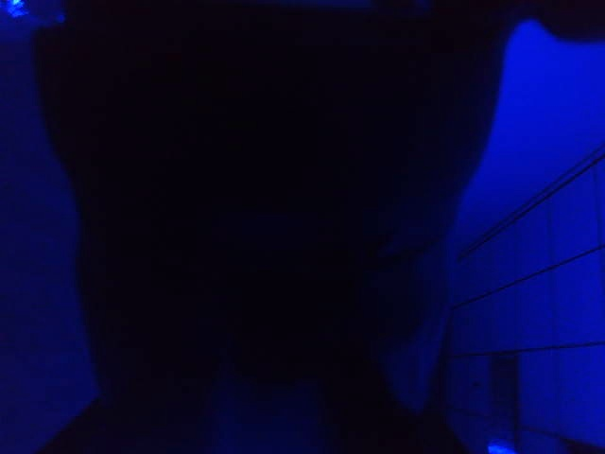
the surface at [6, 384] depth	409 mm
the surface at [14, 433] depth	427 mm
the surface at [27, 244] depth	424 mm
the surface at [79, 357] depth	542 mm
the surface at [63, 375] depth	510 mm
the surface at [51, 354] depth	480 mm
